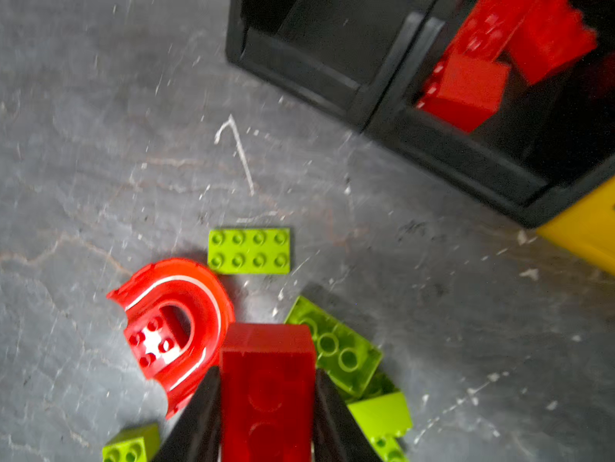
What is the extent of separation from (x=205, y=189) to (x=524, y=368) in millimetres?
263

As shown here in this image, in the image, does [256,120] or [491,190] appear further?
[256,120]

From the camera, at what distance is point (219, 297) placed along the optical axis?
184 mm

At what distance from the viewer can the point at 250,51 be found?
187 mm

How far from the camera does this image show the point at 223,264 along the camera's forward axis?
0.632 feet

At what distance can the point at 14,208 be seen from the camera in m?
0.198

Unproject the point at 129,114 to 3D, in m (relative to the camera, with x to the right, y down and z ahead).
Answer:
(-0.164, -0.100, 0.216)

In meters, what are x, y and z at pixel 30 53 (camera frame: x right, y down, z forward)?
(-0.280, -0.169, 0.221)

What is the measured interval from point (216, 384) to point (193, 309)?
0.390 feet

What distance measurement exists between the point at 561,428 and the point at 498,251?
0.111m

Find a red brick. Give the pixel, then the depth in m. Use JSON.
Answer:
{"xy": [267, 345], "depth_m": 0.084}

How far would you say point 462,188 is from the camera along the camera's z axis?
190 mm

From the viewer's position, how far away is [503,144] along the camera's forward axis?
21.9cm

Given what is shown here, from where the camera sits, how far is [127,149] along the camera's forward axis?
211mm

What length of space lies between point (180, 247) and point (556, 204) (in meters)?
0.250

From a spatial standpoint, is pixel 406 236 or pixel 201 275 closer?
pixel 201 275

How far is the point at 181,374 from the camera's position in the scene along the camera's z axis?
7.04 inches

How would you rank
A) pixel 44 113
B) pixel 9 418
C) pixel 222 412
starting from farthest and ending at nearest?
pixel 44 113 > pixel 9 418 > pixel 222 412
